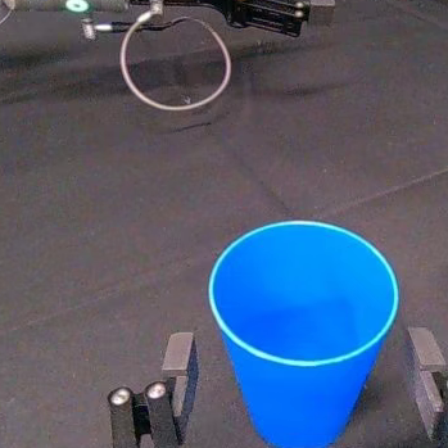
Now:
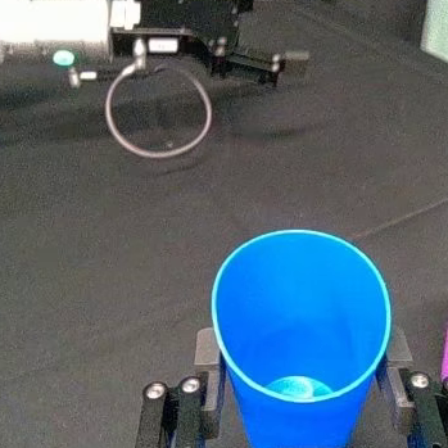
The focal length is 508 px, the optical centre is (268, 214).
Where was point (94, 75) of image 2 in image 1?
[110, 26]
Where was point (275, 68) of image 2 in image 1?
[299, 14]
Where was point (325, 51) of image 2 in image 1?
[349, 11]
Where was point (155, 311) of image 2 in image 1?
[171, 264]
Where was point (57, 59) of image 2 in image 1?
[70, 5]
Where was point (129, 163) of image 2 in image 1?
[145, 120]
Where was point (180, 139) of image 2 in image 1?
[198, 95]
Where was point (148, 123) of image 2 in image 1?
[166, 81]
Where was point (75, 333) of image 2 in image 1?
[87, 285]
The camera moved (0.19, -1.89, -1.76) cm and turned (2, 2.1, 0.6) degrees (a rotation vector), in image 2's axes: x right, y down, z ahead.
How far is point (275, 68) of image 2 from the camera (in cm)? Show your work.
Match in image 1: (299, 14)
Lens distortion: small
With the camera's turn undone = (299, 14) rotated by (-2, -2.1, -0.6) degrees = (278, 34)
Parallax in y = 34 − 68 = -34 px
Pixels from centre = 34 − 214 = -180 px
Depth = (focal length × move down − pixels from centre × move ahead) ÷ parallax = (508 × (-1.89) − (-180) × (-1.76)) ÷ (-34) = (-960.12 − 316.8) ÷ (-34) = -1276.92 ÷ (-34) = 37.6 cm
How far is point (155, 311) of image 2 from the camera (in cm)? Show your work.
Match in image 1: (171, 264)
Lens distortion: small
With the camera's turn undone = (171, 264) rotated by (-2, -2.1, -0.6) degrees = (152, 284)
Parallax in y = 284 − 311 = -27 px
Pixels from centre = 284 − 214 = 70 px
Depth = (focal length × move down − pixels from centre × move ahead) ÷ parallax = (508 × (-1.89) − 70 × (-1.76)) ÷ (-27) = (-960.12 − (-123.2)) ÷ (-27) = -836.92 ÷ (-27) = 31.0 cm
